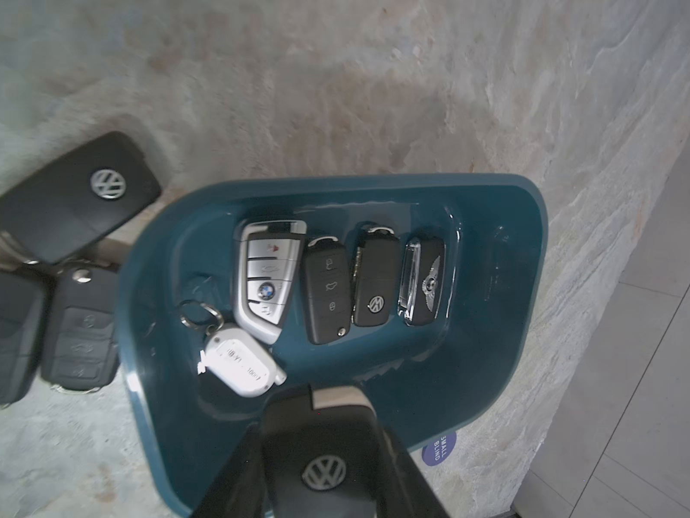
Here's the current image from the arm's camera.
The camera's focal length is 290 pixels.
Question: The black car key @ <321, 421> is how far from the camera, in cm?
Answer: The camera is separated from the black car key @ <321, 421> by 7.4 cm.

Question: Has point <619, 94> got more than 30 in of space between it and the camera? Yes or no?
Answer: No

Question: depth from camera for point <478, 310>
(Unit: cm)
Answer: Point <478, 310> is at a depth of 24.5 cm.

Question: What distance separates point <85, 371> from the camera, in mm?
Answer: Along the camera's viewing axis, point <85, 371> is 132 mm out.

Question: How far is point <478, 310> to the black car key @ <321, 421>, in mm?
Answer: The Euclidean distance from point <478, 310> to the black car key @ <321, 421> measures 205 mm.

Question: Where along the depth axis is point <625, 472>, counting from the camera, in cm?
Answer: From the viewpoint of this photo, point <625, 472> is 44.7 cm away.

